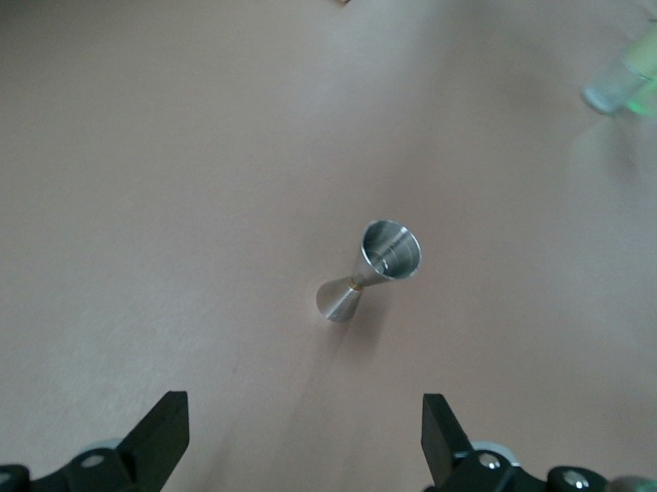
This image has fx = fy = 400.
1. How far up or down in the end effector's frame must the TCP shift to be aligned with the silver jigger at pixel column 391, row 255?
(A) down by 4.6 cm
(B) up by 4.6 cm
B
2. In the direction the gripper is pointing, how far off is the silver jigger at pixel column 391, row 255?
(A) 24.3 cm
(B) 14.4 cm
B
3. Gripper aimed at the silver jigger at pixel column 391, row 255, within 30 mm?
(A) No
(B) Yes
A
